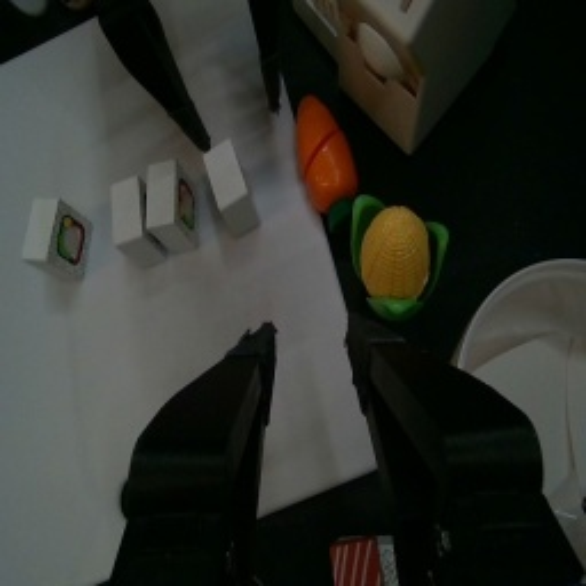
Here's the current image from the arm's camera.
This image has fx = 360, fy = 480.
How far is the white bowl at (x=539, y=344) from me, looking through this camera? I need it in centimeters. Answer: 21 centimeters
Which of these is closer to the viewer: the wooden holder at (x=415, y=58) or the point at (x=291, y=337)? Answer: the wooden holder at (x=415, y=58)
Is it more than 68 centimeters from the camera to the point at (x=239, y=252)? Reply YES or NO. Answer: NO
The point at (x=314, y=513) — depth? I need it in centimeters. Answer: 23 centimeters
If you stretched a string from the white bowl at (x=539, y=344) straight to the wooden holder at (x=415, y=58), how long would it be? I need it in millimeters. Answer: 141 millimeters
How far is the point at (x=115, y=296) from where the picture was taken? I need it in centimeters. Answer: 28 centimeters
